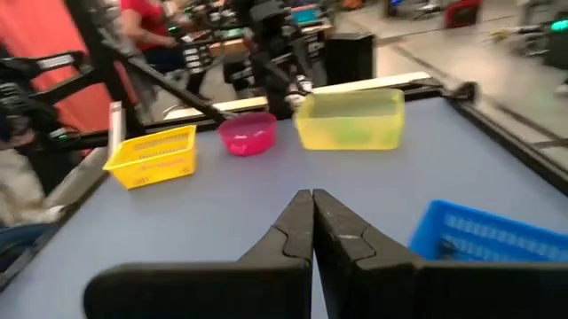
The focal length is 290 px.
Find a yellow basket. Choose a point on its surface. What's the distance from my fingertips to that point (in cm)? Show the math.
Where the fingertips would meet: pixel (311, 208), depth ≈ 10.9 cm
Yellow basket: pixel (153, 159), depth ≈ 50.7 cm
Forward = object depth - fingertip depth = 50.7 - 10.9 = 39.8 cm
Right of the fingertips ≈ -24.0 cm
Down from the fingertips ≈ -1.9 cm
Straight-line distance = √(forward² + right² + down²) = √(39.8² + (-24.0)² + (-1.9)²) = 46.5 cm
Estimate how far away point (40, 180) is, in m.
1.840
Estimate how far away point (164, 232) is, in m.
0.427
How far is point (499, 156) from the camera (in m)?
0.448
